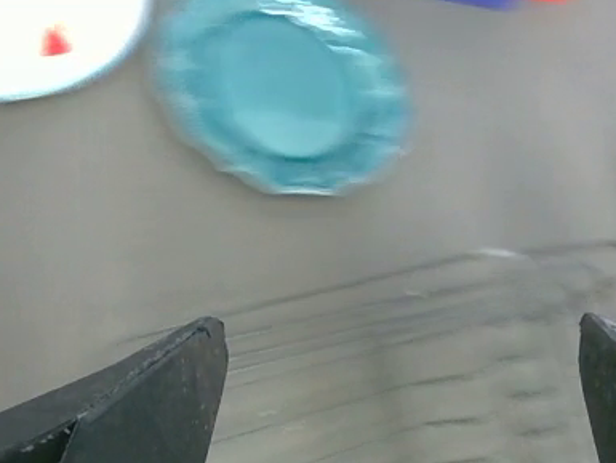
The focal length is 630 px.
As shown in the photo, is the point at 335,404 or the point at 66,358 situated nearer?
the point at 66,358

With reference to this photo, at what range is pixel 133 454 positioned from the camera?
0.104m

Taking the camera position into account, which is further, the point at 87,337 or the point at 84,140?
the point at 84,140

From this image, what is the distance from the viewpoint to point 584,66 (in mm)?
700

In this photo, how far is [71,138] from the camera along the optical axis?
0.452 m

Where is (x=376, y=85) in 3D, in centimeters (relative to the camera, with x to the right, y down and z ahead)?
(6.1, -12.6, 54.5)

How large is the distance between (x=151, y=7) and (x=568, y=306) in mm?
445

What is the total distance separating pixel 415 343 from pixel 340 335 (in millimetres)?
66

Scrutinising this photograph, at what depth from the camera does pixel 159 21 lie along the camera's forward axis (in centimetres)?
50.8

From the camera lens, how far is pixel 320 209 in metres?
0.503

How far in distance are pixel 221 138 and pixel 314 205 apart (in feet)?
0.288

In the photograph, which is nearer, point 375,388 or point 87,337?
point 87,337

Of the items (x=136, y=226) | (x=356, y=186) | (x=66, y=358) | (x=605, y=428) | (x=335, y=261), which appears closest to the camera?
(x=605, y=428)

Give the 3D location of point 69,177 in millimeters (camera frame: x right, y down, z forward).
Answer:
(-157, -36, 442)

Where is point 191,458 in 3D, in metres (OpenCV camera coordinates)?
(-0.023, 0.046, 0.129)

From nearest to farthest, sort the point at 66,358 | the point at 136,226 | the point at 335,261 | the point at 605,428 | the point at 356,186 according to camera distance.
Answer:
the point at 605,428
the point at 66,358
the point at 136,226
the point at 335,261
the point at 356,186

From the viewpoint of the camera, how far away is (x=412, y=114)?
57.3 cm

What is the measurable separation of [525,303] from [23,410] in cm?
51.2

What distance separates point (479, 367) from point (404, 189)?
16.5cm

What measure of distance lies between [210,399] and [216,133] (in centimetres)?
35.0

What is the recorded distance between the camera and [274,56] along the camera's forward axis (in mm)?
529

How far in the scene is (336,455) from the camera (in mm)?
439

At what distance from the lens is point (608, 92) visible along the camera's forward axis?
700 mm
